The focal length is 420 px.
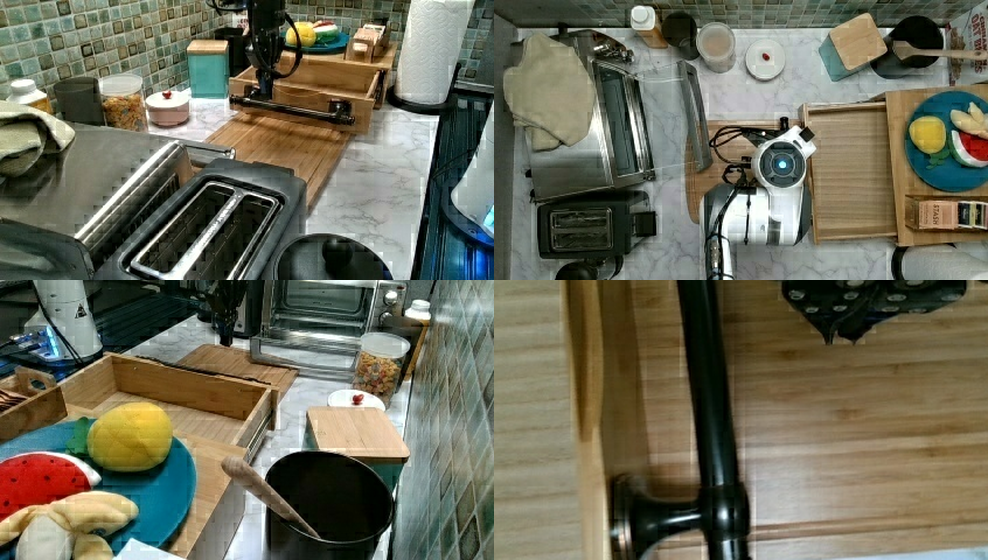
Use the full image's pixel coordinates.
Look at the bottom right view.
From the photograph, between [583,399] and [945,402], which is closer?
[583,399]

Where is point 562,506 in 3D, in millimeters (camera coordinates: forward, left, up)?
(282, 116, -56)

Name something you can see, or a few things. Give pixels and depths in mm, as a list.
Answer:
- handle [710,393]: 235 mm

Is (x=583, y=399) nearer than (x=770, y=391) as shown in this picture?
Yes

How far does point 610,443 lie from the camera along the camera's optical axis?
0.22 metres

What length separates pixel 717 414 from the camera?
0.23 metres

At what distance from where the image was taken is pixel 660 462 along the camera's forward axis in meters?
0.29

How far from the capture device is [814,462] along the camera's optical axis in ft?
0.93

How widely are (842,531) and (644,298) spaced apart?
212mm

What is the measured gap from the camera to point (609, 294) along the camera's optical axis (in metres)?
0.25

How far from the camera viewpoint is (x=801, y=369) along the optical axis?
0.954 feet

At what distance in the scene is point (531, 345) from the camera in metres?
0.29

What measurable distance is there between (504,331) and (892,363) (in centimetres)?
26.8

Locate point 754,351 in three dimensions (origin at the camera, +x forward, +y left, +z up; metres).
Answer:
(0.294, -0.009, 0.048)

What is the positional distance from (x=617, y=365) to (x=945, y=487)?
22.3cm

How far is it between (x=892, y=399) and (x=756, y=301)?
117 mm

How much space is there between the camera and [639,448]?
267 millimetres
